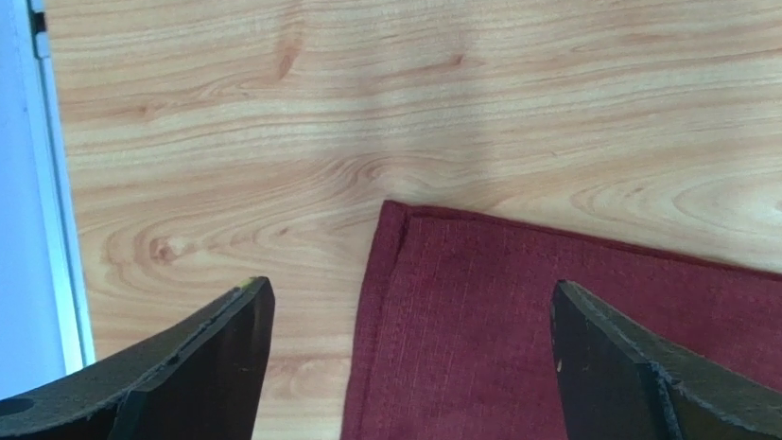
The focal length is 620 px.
Prompt: Does the napkin near (511, 370) appear on the left or right relative to the tool tip?
Response: Right

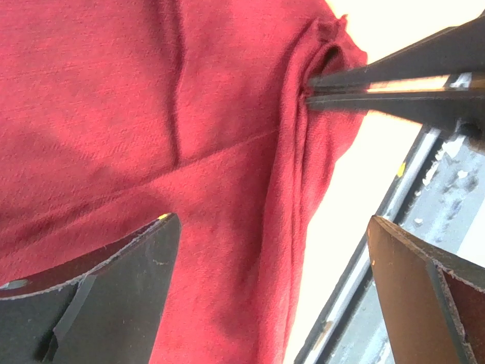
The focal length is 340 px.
Prompt: Does the red napkin near (96, 109) appear on the left or right relative to the tool tip?
Response: Left

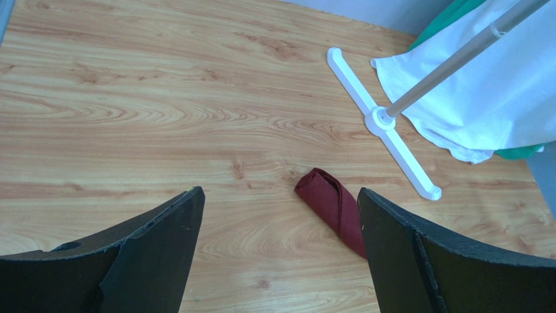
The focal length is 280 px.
Prompt: Does the napkin near (332, 208) appear on the left or right relative to the tool tip?
Response: Right

